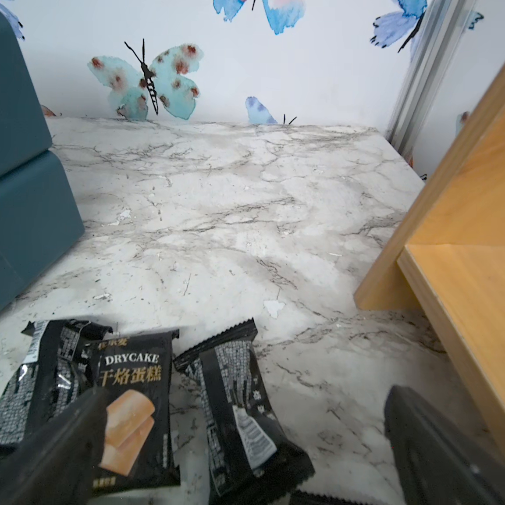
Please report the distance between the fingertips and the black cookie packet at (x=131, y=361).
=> approx. 91 mm
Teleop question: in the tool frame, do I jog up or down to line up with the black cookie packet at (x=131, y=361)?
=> down
